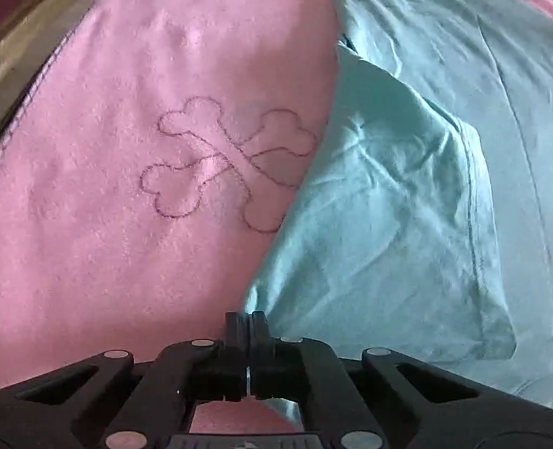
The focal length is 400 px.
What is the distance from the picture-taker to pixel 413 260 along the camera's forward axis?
7.28 inches

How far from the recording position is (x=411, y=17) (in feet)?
0.93

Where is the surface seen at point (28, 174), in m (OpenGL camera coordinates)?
(-0.124, 0.026, -0.175)

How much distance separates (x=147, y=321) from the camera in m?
0.16

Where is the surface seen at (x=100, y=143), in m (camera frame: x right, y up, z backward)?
(-0.090, 0.042, -0.189)

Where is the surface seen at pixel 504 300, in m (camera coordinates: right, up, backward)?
(0.120, -0.039, -0.184)

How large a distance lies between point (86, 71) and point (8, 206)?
96mm

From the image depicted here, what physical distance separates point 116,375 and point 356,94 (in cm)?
18.8

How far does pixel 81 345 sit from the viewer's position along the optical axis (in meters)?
0.15

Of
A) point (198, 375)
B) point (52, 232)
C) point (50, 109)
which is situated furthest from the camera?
point (50, 109)

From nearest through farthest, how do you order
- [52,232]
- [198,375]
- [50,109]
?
[198,375], [52,232], [50,109]

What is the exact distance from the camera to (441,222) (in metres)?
0.20

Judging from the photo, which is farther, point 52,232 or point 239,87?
point 239,87

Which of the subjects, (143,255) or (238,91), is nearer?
(143,255)

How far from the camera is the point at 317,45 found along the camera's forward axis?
9.84 inches

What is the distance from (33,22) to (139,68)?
3.78 inches

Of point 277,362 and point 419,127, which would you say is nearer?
point 277,362

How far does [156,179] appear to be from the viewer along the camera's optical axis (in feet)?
0.61

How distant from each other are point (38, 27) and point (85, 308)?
0.20 metres

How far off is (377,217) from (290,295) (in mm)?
59

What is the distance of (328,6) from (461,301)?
0.23m

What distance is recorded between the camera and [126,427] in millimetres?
61

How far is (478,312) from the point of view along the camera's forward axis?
17.7cm
